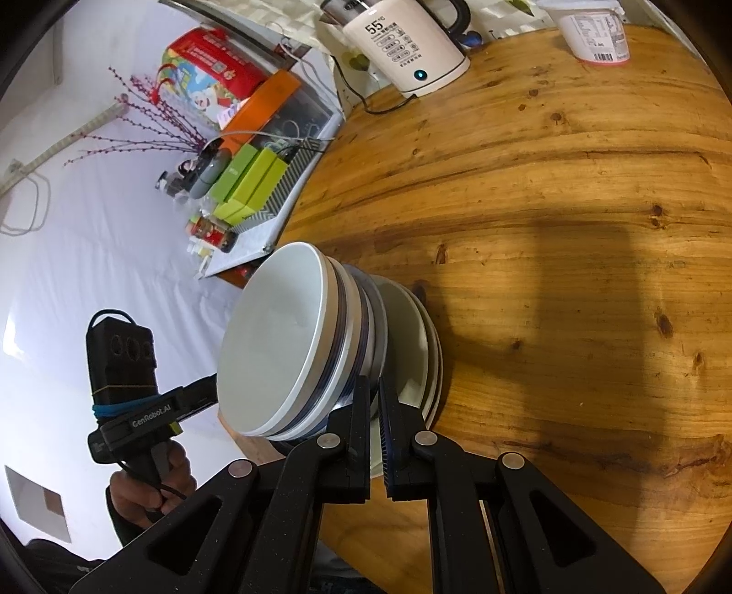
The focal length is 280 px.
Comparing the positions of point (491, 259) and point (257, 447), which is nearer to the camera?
point (491, 259)

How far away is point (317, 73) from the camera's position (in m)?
0.554

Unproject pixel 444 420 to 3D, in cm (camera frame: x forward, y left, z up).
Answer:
(15.9, -4.9, -6.8)

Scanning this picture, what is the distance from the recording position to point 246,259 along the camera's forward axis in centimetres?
61.4

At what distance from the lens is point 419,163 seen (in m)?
0.281

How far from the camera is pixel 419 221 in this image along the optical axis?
0.244 m

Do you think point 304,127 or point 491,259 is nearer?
point 491,259

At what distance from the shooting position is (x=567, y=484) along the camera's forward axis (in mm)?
93

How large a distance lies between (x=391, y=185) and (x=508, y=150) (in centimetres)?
13.9

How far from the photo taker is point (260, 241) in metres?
0.563

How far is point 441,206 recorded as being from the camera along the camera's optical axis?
0.761ft

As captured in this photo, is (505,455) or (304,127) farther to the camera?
(304,127)

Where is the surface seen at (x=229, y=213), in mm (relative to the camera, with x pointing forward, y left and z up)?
(634, 350, 251)

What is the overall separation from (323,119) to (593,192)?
747mm

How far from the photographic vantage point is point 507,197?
0.186 m

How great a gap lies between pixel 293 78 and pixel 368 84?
208 millimetres

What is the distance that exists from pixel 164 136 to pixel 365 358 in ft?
3.708

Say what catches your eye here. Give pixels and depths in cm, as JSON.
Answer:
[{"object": "cream plates", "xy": [417, 329], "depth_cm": 16.0}, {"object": "bowls", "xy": [284, 338], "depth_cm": 16.9}]
